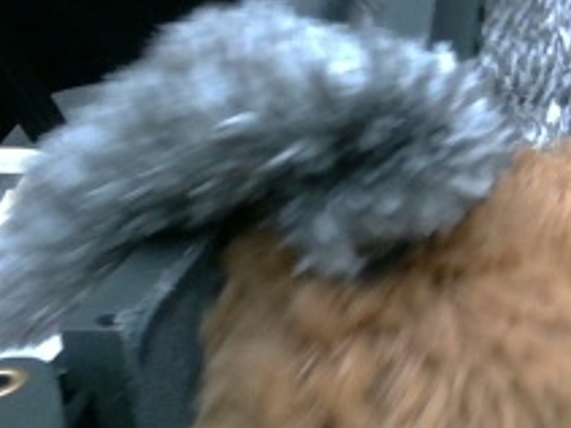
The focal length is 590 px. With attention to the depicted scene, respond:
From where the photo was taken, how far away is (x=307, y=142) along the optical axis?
9.2 cm

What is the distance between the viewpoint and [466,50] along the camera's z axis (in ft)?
0.316

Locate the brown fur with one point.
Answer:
[445,345]

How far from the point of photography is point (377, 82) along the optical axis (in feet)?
0.288

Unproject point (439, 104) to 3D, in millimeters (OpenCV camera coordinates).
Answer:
(24, -17, 90)

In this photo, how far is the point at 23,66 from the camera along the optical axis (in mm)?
1683

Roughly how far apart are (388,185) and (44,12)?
1.740m

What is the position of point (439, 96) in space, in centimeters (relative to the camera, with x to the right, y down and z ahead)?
(2.4, -1.8, 9.0)

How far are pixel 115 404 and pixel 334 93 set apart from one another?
0.051 meters

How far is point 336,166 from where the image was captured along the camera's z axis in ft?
0.309

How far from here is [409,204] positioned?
91 millimetres

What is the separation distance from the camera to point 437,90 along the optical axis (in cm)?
8.9

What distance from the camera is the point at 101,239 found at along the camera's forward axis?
0.348 ft
